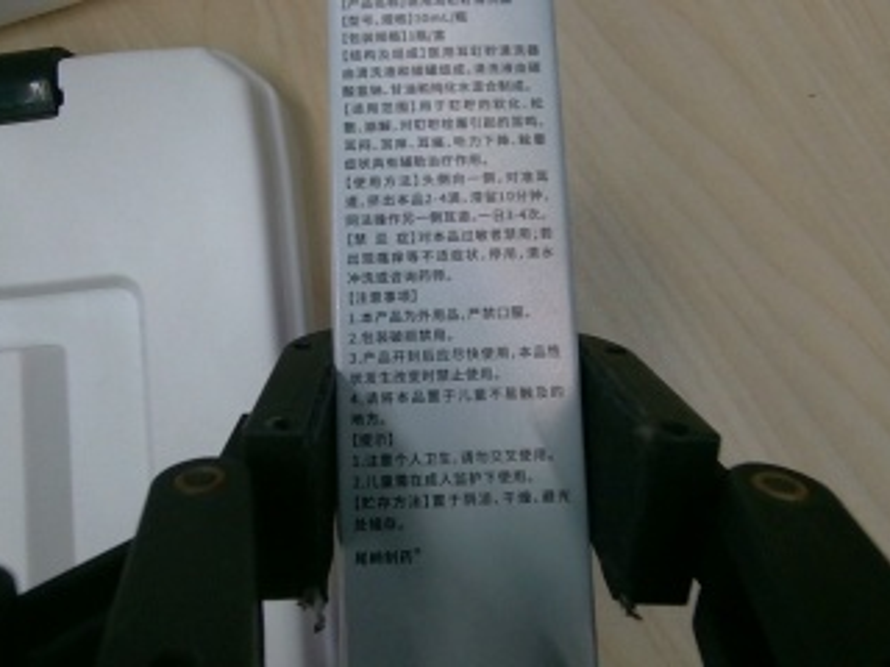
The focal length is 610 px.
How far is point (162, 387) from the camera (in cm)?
15.0
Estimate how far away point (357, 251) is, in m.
0.087
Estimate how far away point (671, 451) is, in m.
0.068
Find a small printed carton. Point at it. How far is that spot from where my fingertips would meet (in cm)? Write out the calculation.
Where the fingertips would meet: at (439, 368), depth ≈ 11.2 cm
Small printed carton: at (449, 346), depth ≈ 8.5 cm
Ahead = object depth - fingertip depth = 8.5 - 11.2 = -2.7 cm
Right of the fingertips ≈ -0.1 cm
Down from the fingertips ≈ -0.5 cm
Total distance = sqrt(ahead^2 + right^2 + down^2) = sqrt((-2.7)^2 + (-0.1)^2 + (-0.5)^2) = 2.7 cm
